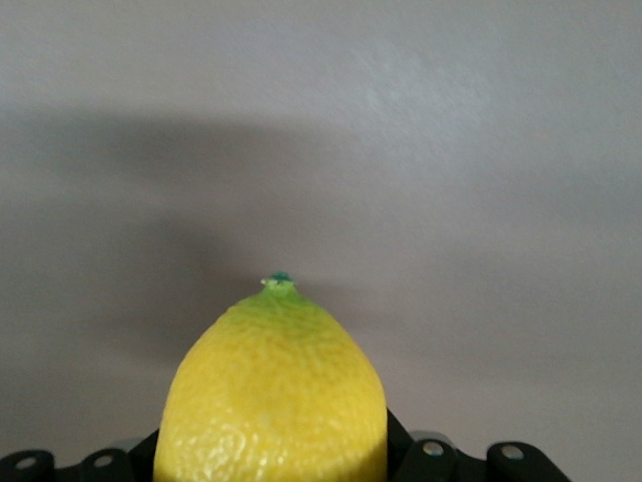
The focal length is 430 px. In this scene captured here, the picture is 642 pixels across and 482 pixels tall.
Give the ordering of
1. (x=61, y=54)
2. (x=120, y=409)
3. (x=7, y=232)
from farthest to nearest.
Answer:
(x=120, y=409) → (x=7, y=232) → (x=61, y=54)

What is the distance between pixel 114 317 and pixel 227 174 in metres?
0.111

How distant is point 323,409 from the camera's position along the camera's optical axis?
0.308ft

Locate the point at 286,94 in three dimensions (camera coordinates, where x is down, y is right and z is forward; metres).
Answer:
(-0.077, -0.018, 0.224)

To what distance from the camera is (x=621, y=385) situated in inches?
11.06

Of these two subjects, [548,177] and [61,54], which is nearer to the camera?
[61,54]

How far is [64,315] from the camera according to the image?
0.250 meters

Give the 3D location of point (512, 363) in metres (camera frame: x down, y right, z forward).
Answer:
(0.079, 0.123, 0.273)

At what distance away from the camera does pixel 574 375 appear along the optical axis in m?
0.277

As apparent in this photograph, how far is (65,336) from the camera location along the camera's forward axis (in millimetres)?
253

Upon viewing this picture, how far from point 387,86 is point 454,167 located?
0.058 meters

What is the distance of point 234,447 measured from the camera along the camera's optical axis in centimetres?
8.8

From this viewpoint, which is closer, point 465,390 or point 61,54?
point 61,54

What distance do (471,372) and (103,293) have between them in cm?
23.2

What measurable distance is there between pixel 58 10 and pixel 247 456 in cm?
23.0

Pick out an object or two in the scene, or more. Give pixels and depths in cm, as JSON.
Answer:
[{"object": "lemon", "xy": [274, 398], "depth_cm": 9.3}]

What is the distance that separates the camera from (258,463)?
0.087m

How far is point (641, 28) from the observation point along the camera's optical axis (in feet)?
0.735
